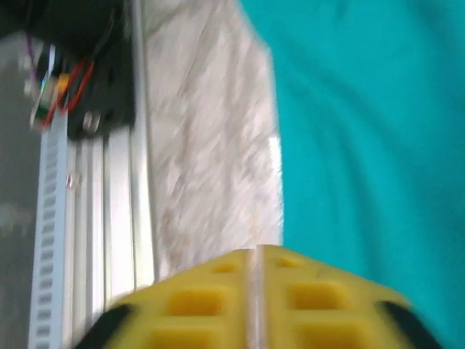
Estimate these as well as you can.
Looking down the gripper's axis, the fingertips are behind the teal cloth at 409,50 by 0.110m.
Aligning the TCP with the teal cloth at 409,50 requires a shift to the right.
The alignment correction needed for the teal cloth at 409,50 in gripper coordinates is 0.079m to the right and 0.031m up.
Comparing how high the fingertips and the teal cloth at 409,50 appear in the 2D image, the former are lower.
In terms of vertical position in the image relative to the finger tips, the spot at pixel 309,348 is further down.
